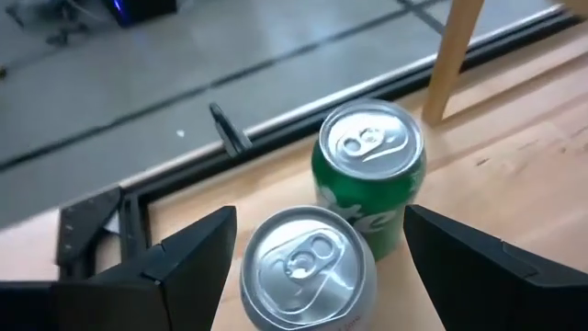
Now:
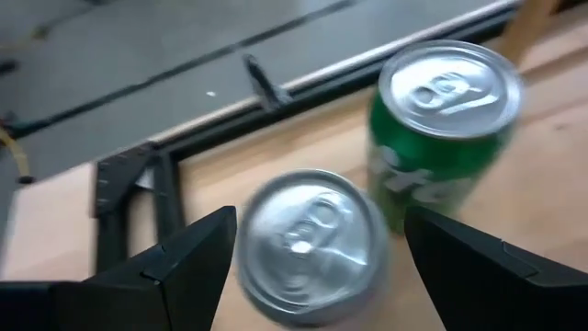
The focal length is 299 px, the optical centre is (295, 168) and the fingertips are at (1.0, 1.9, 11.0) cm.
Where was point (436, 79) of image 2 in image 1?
[361, 132]
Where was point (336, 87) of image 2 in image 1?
[291, 133]
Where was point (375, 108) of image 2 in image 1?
[315, 157]
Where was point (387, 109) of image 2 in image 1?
[324, 158]
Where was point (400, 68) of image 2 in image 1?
[334, 123]
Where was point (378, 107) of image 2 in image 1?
[317, 155]
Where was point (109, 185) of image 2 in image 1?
[73, 231]
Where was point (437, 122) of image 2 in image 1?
[363, 167]
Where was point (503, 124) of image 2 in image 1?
[410, 166]
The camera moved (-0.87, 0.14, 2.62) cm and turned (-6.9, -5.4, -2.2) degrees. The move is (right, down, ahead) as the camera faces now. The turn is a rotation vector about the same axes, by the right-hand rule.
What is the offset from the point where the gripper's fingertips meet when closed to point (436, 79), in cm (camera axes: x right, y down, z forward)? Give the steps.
Match in image 1: (361, 132)
Lens distortion: small
Without the rotation = (361, 132) rotated by (6.9, 5.4, 2.2) degrees = (395, 97)
Disparity in x = 395 - 436 = -41 px
Pixels from centre = 395 - 295 = 100 px
Depth = (focal length * move right - pixels from centre * move ahead) / disparity = (299 * (-0.87) - 100 * 2.62) / (-41) = (-260.13 - 262) / (-41) = -522.13 / (-41) = 12.7 cm
Right of the camera = (x - centre x) * depth / focal length = (436 - 295) * 12.7 / 299 = 6.0 cm
Down from the camera = (y - centre y) * depth / focal length = (79 - 168) * 12.7 / 299 = -3.8 cm
Offset = (right, down, depth) - fingertips = (6.0, -3.8, 12.7) - (1.0, 1.9, 11.0) = (5.0, -5.7, 1.7) cm
Would the fingertips close on that exact spot? no
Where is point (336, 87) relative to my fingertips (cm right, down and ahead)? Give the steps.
Match in image 1: (291, 133)
Lens distortion: small, but the shift is too small to rely on once the turn is undone
Depth: about 27.7 cm
Right of the camera = (x - centre x) * depth / focal length = (336 - 295) * 27.7 / 299 = 3.8 cm
Down from the camera = (y - centre y) * depth / focal length = (87 - 168) * 27.7 / 299 = -7.5 cm
Offset = (right, down, depth) - fingertips = (3.8, -7.5, 27.7) - (1.0, 1.9, 11.0) = (2.8, -9.4, 16.7) cm
Would the fingertips close on that exact spot? no
